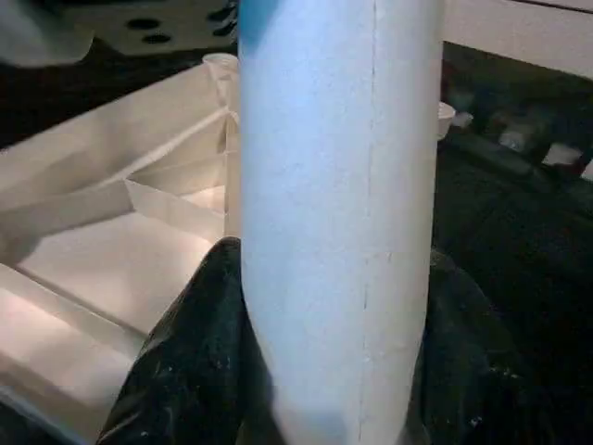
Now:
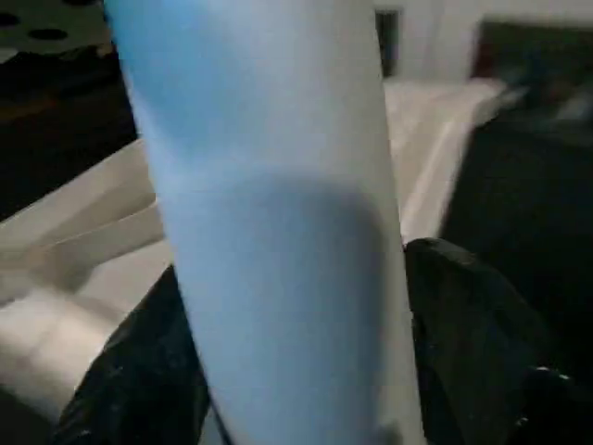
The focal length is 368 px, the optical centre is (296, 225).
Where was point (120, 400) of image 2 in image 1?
on the gripper
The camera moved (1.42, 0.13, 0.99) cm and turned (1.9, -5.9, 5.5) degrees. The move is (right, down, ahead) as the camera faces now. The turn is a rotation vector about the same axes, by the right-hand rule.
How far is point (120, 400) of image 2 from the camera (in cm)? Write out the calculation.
Match in image 1: it moves with the camera, so can't triangulate
Depth by eye ≈ 5.6 cm
